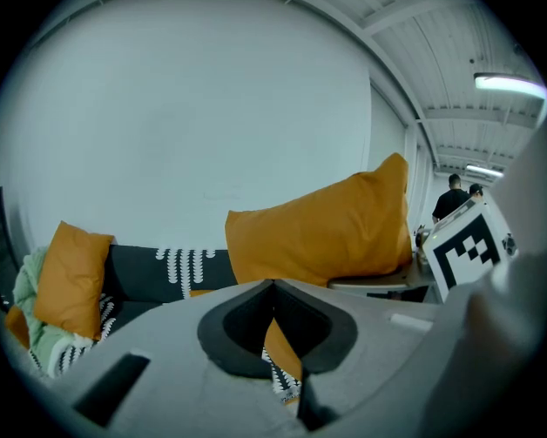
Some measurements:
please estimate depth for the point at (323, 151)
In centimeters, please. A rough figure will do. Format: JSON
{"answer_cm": 78}
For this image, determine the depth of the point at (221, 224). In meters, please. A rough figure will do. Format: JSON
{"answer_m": 0.67}
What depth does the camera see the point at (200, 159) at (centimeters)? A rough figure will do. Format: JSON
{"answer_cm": 54}
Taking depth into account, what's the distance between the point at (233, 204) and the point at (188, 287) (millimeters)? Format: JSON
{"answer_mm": 502}
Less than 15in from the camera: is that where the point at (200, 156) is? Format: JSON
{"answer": false}
